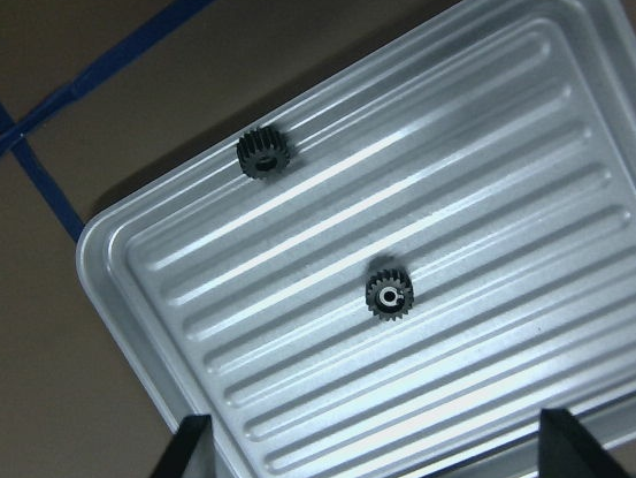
Question: What's the depth to the spot at pixel (61,84) in cm?
Answer: It's roughly 25.2cm from the lens.

Question: Distance, the spot at pixel (61,84) to the spot at pixel (496,198) in cm?
Answer: Best guess: 20.6cm.

Question: If I'm looking through this camera, how far away is the spot at pixel (307,388) in cm?
Answer: Its depth is about 26.2cm.

Question: I need the actual distance from the spot at pixel (212,177) to the spot at pixel (380,326), not the on-screen one. In cm, please.
Answer: Best guess: 10.3cm.

Question: The spot at pixel (214,408) — depth in cm?
Answer: 27.2cm, roughly.

Question: Depth-wise, the spot at pixel (496,198) or the spot at pixel (23,287): which comes first?
Answer: The spot at pixel (496,198).

Question: I'd like the distance from the camera to the spot at pixel (212,177). In cm, please.
Answer: I'd estimate 24.5cm.

Question: what depth is the spot at pixel (380,326) at
In cm, please.
Answer: Maybe 25.0cm.

